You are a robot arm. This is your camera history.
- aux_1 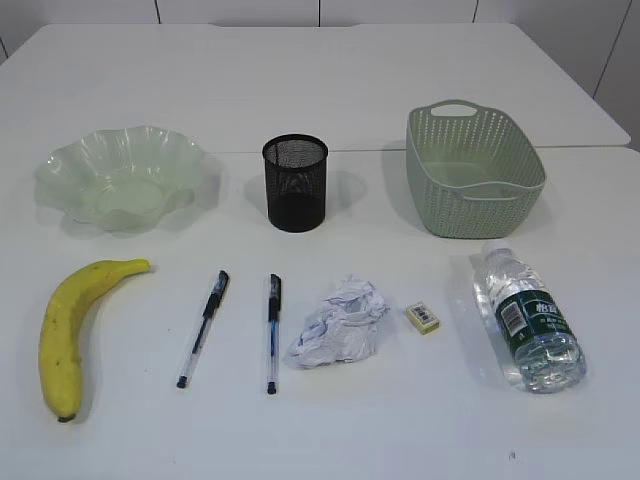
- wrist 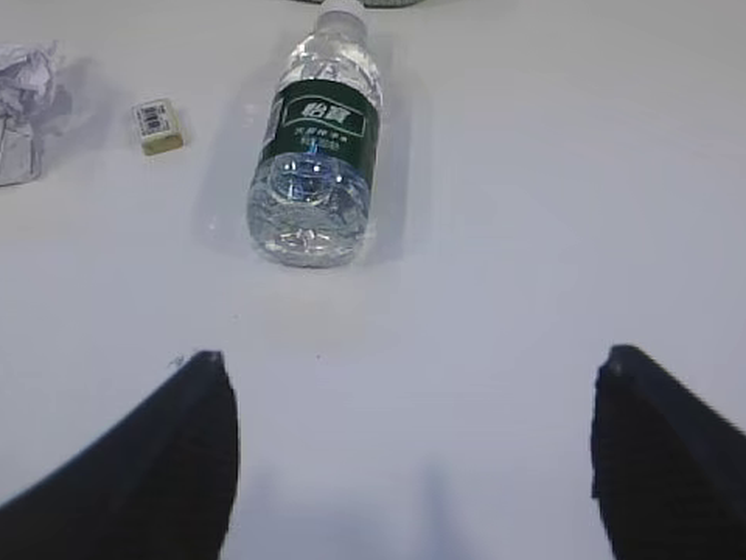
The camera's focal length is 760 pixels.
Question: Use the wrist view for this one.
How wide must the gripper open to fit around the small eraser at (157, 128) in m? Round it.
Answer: 0.02 m

